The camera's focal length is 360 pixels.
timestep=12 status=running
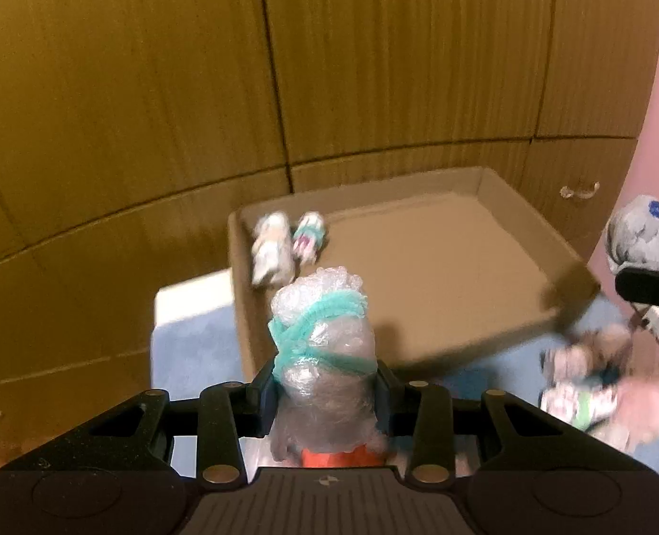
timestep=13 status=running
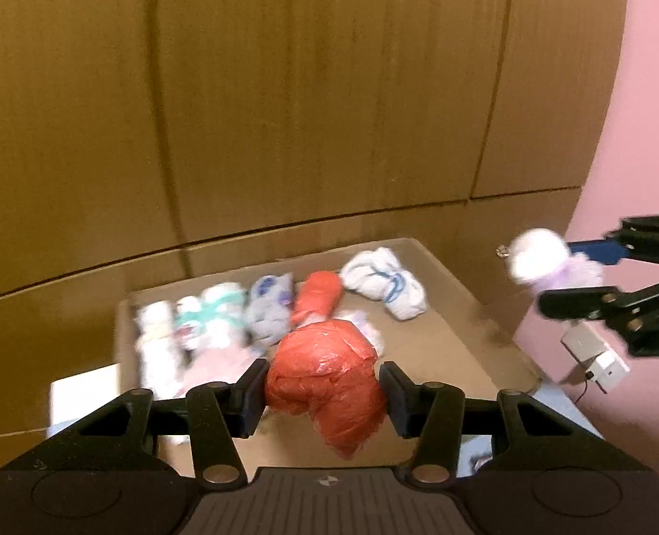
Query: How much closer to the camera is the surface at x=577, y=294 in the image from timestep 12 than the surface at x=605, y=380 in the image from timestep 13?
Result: 23.6 centimeters
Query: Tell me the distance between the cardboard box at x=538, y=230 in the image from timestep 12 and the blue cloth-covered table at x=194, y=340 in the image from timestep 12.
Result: 33.5 centimeters
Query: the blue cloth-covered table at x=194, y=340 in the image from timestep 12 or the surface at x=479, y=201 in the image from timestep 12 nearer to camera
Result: the blue cloth-covered table at x=194, y=340 in the image from timestep 12
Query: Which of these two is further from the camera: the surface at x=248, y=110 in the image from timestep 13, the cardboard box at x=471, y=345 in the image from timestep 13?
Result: the cardboard box at x=471, y=345 in the image from timestep 13
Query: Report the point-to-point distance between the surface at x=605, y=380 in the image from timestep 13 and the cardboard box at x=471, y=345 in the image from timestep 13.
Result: 45.2 centimeters
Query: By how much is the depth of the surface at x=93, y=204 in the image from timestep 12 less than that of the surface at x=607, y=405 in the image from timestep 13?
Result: 19.0 centimeters
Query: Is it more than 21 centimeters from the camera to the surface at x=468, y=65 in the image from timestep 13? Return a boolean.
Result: true
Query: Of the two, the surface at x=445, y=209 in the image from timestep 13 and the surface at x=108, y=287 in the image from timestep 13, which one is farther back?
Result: the surface at x=445, y=209 in the image from timestep 13
